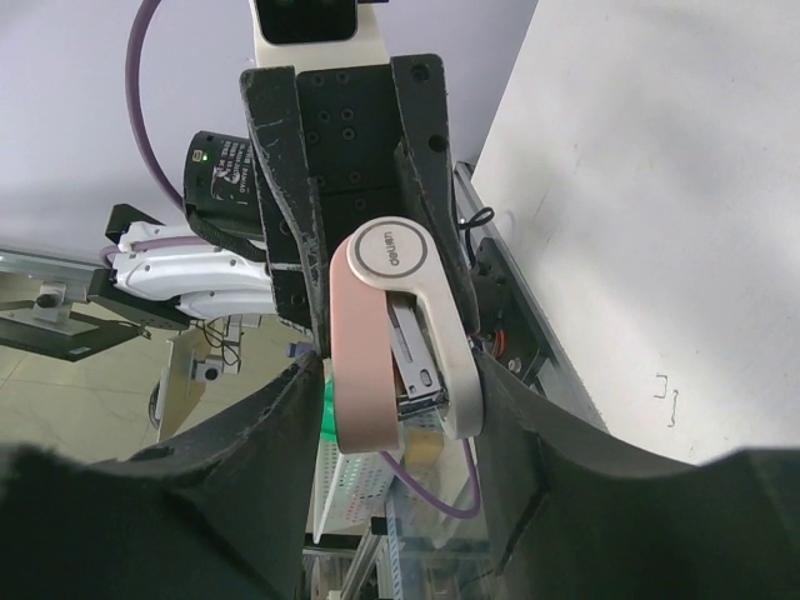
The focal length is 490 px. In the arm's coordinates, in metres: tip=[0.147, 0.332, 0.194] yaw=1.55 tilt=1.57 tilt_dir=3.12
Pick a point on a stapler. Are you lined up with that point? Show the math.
Stapler: pixel (393, 305)
Spot straight below the gripper: right of the picture
Gap right in the picture ≈ 0.022 m (measured in the arm's xy plane; from this camera angle, the point appears left of the landing spot)
Gap up in the picture ≈ 0.003 m
Picture right, in the arm's axes = (cos(yaw), sin(yaw)) = (cos(1.55), sin(1.55)) = (0.021, 1.000)
Picture up, in the arm's axes = (-sin(yaw), cos(yaw)) = (-1.000, 0.021)
Move = gap right × picture right + gap up × picture up = 0.022 × (0.021, 1.000) + 0.003 × (-1.000, 0.021) = (-0.003, 0.022) m
New position = tip + move = (0.147, 0.332) + (-0.003, 0.022) = (0.144, 0.354) m
Distance to move = √((-0.003)² + 0.022²) = 0.022 m
Lined up (within 0.02 m)? 0.022 ≥ 0.02, so no
